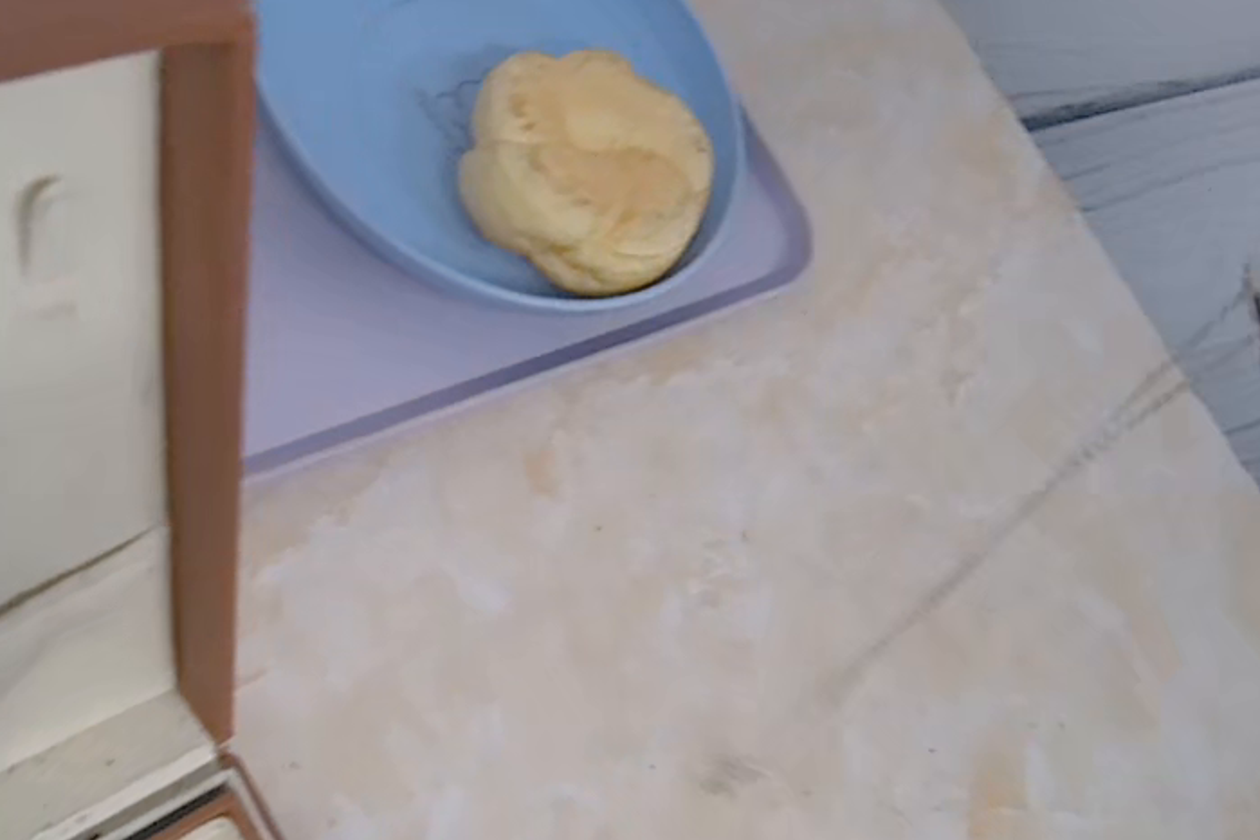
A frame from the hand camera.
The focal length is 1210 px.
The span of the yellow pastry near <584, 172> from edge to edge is 8.9 cm.
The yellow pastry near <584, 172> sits 42.2 cm from the camera.
